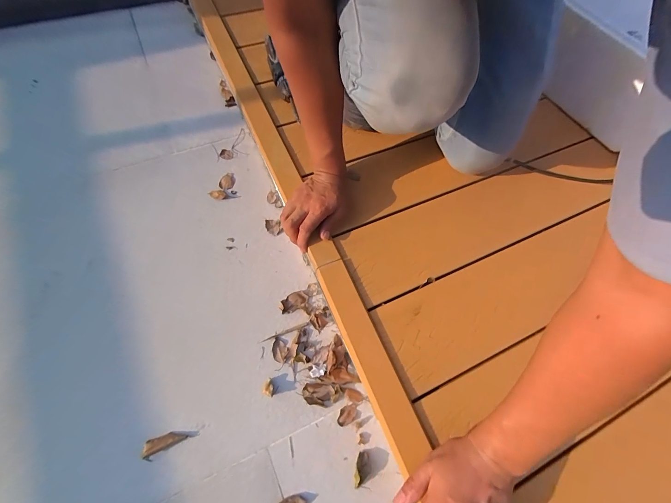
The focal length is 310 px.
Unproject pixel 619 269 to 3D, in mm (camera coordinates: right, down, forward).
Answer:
(221, 14, 239)

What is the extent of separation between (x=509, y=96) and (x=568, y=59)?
31.0 cm

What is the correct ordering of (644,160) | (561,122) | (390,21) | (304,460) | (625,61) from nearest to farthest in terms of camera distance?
1. (644,160)
2. (390,21)
3. (304,460)
4. (625,61)
5. (561,122)

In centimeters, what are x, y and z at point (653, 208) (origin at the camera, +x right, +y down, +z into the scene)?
(19.8, -2.7, 19.2)

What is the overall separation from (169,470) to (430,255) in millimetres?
517

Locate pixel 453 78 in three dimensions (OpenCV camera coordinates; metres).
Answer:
(0.116, -0.169, 0.300)

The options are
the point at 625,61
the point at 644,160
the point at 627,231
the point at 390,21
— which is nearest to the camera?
the point at 644,160

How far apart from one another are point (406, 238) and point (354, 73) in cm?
30.7

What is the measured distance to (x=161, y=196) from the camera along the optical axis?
2.042ft

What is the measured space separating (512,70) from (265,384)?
24.58 inches

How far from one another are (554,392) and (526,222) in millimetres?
408

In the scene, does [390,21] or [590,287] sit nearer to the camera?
[590,287]

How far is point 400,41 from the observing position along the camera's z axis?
29.7 cm

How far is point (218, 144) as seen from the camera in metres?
0.68

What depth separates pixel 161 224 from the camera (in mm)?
607

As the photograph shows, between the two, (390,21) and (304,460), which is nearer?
(390,21)

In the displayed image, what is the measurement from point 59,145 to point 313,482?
1006mm

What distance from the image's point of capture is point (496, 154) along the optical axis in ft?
1.76

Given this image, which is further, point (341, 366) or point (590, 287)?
point (341, 366)

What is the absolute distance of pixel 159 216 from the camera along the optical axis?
2.019 ft

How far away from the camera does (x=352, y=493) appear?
429mm

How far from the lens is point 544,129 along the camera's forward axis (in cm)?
73.1

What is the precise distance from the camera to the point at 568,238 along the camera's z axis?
1.819ft
